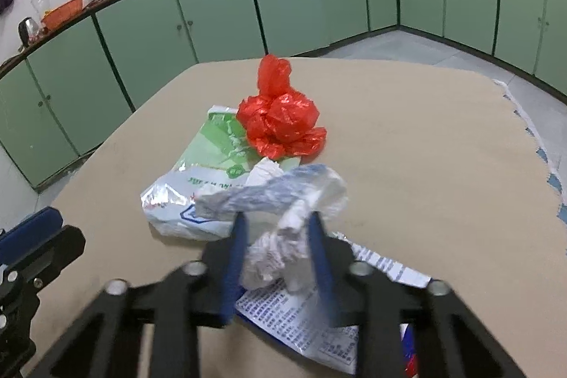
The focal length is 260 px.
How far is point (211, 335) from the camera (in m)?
0.125
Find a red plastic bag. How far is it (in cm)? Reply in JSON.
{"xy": [277, 118], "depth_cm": 21.2}
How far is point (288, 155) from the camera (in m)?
0.217
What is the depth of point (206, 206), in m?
0.123
